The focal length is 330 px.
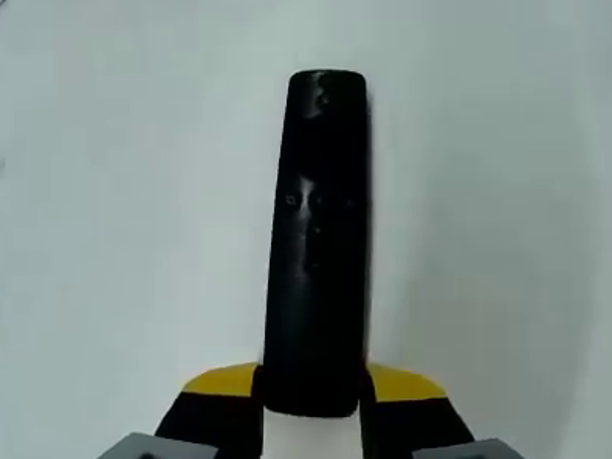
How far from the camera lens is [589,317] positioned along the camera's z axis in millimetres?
118

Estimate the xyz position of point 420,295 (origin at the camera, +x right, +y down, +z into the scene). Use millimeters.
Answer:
(49, 29, 132)

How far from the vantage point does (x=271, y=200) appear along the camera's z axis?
5.82 inches

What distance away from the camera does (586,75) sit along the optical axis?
0.480 ft

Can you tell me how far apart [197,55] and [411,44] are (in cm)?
12.9

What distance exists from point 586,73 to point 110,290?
0.329 meters

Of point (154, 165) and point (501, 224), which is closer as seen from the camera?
point (501, 224)

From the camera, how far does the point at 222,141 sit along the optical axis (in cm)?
15.7

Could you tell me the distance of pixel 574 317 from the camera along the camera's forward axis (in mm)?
120

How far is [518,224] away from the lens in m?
0.134

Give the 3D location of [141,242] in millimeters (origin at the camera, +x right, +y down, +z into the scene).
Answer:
(-82, 8, 150)

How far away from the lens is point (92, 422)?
0.131 metres

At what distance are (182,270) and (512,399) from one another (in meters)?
0.167

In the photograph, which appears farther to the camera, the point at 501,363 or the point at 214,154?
the point at 214,154

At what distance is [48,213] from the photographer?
6.34 inches

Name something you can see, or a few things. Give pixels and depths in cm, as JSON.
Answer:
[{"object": "black remote", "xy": [316, 238], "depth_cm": 11.9}, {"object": "table", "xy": [115, 113], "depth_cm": 17.0}]

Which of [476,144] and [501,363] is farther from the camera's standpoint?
[476,144]

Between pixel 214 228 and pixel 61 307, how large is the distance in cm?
11.0
